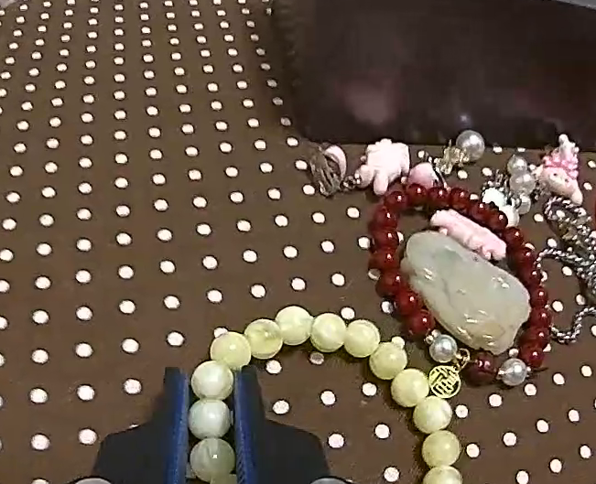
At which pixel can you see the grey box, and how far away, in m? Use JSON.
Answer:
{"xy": [455, 64], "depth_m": 0.181}

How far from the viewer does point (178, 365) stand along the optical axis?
0.138 m

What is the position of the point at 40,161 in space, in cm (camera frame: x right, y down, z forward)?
(-8.5, -2.7, 17.4)

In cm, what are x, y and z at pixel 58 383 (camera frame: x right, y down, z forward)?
(-5.9, 3.6, 12.8)

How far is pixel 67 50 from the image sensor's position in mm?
217

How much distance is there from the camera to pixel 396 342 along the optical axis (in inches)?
6.04

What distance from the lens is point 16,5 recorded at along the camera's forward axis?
9.35 inches

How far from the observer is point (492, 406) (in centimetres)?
14.5

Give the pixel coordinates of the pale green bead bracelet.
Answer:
(336,331)

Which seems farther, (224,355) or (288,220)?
(288,220)

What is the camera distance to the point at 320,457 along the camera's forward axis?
9.0 cm

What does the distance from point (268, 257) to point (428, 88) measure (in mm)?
82

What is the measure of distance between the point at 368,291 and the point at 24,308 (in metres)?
0.097

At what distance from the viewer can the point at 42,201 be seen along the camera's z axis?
0.164m

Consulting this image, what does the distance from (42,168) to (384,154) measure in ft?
0.376

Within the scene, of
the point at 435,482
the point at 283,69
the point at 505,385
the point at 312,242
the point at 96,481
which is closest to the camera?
the point at 96,481

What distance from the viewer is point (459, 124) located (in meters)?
0.203

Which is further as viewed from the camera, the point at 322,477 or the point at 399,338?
the point at 399,338
